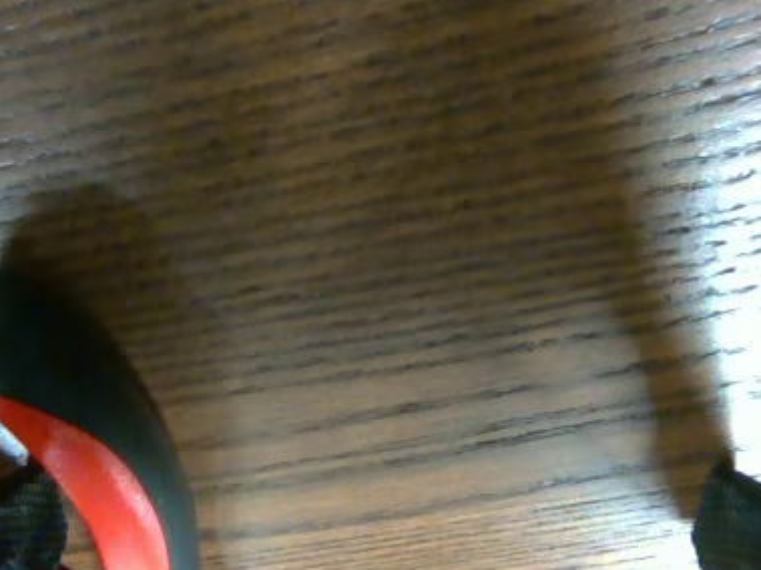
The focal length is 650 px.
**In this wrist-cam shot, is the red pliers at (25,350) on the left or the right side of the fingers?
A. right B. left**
B

